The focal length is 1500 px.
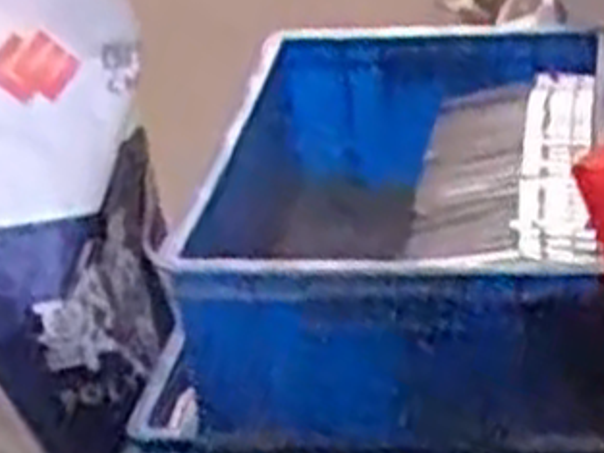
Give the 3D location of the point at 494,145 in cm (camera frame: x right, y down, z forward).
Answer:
(15.3, -6.4, 118.7)

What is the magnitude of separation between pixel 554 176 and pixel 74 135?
13.79 inches

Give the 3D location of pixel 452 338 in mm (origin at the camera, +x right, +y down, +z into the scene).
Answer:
(96, 71, 956)

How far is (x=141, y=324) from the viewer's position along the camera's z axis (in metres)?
1.286

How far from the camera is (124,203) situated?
4.403 feet

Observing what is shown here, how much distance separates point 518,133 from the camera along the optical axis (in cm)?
115.0

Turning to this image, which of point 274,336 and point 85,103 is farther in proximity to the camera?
point 85,103

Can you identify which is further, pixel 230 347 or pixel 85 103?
pixel 85 103

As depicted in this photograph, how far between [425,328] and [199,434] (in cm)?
19.6

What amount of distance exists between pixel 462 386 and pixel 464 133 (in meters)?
0.317

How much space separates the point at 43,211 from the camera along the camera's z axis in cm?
108.3

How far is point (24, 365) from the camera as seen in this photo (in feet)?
3.699

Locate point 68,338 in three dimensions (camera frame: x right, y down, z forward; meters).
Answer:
(-0.170, 0.081, 1.124)

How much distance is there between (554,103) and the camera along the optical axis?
3.823 feet

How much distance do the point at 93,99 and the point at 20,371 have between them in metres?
0.207

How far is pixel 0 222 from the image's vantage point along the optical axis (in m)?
1.078

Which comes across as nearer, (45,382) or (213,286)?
(213,286)

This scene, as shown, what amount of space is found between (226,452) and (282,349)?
10.7 cm

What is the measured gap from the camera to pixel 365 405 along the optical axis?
3.278 ft

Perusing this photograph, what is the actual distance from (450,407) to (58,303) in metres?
0.304

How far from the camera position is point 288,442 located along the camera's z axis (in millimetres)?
1031
